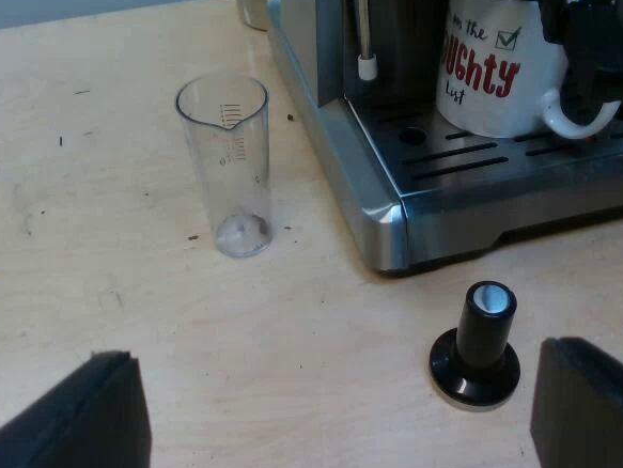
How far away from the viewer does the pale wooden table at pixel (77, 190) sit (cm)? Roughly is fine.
49 centimeters or so.

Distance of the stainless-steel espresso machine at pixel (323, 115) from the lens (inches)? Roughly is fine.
Depth: 18 inches.

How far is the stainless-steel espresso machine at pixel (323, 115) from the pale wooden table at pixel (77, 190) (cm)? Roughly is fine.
The distance is about 19 centimeters.

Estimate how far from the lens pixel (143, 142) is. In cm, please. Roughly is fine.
About 53 centimeters from the camera.

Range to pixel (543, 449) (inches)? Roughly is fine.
5 inches or so.

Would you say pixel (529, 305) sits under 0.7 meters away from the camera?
yes

